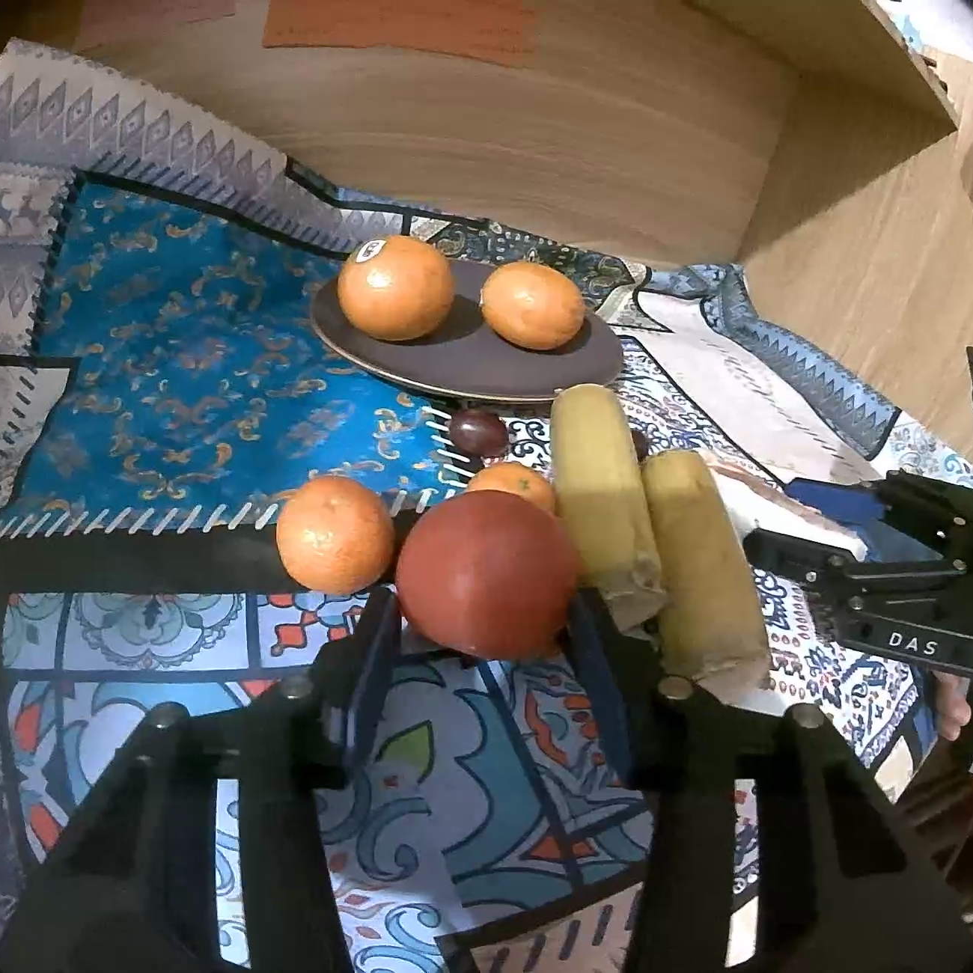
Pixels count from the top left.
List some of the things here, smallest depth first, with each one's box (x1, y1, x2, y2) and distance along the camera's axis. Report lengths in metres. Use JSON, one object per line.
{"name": "yellow-green cylindrical object", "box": [642, 450, 770, 701], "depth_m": 0.116}
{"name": "orange fruit", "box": [275, 475, 394, 596], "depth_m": 0.123}
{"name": "yellow-green cylindrical object", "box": [551, 384, 665, 631], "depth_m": 0.146}
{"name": "orange fruit", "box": [466, 461, 555, 513], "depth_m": 0.157}
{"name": "dark red grape", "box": [449, 409, 509, 457], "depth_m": 0.200}
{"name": "patterned blue cloth", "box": [1, 183, 443, 529], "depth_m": 0.202}
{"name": "orange fruit", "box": [337, 235, 454, 341], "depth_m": 0.221}
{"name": "orange fruit", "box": [480, 261, 585, 350], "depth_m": 0.248}
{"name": "dark brown plate", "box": [311, 260, 623, 403], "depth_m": 0.253}
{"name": "patterned blue cloth", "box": [652, 265, 900, 459], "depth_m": 0.326}

